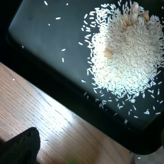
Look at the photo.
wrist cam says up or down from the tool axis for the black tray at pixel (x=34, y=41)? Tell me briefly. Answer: Looks like up.
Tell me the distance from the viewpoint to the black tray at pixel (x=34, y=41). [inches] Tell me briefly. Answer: About 8.0 inches.
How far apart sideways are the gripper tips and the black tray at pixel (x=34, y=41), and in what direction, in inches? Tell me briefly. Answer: Looks like 3.5 inches left.
